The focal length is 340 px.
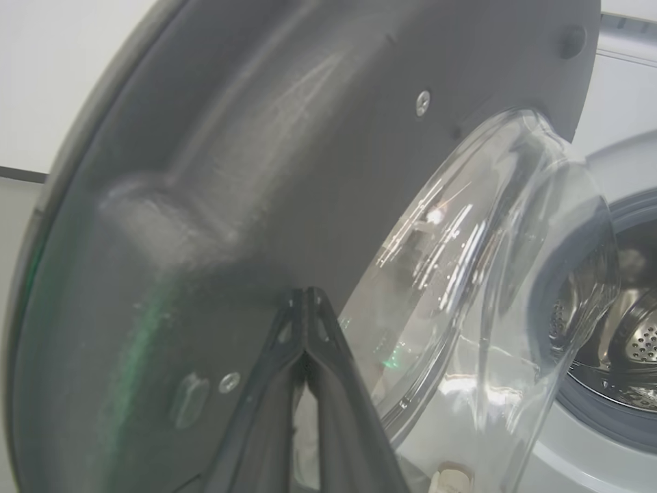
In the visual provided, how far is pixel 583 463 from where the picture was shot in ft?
1.411

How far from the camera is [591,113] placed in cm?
34.8

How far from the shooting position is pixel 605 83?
33.7 centimetres

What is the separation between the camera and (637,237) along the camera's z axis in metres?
0.348

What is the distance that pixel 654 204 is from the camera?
33.2cm

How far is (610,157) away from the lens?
1.136 feet

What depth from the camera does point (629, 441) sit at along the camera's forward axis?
402 mm

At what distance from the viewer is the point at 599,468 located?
42.3 centimetres
